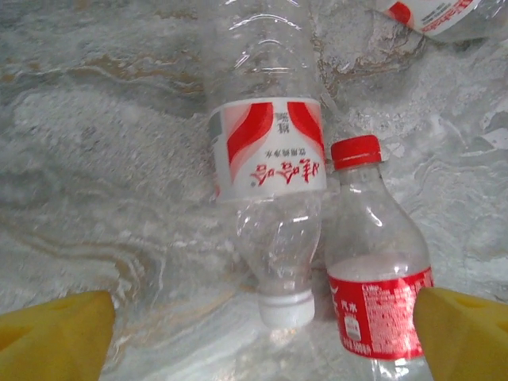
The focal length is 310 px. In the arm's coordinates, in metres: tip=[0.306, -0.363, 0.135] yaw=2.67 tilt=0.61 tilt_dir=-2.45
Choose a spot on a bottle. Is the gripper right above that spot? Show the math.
Bottle: pixel (378, 262)
Where the gripper would land: (215, 263)
Gap right in the picture ≈ 0.085 m
Gap up in the picture ≈ 0.004 m
Picture right, in the arm's axes = (cos(yaw), sin(yaw)) = (cos(2.67), sin(2.67)) = (-0.891, 0.454)
Picture up, in the arm's axes = (-sin(yaw), cos(yaw)) = (-0.454, -0.891)
Move = gap right × picture right + gap up × picture up = 0.085 × (-0.891, 0.454) + 0.004 × (-0.454, -0.891) = (-0.078, 0.035) m
Goal = tip + move = (0.306, -0.363) + (-0.078, 0.035) = (0.228, -0.328) m
Length of the move = √((-0.078)² + 0.035²) = 0.085 m
Lined up (within 0.02 m)? 0.085 ≥ 0.02, so no
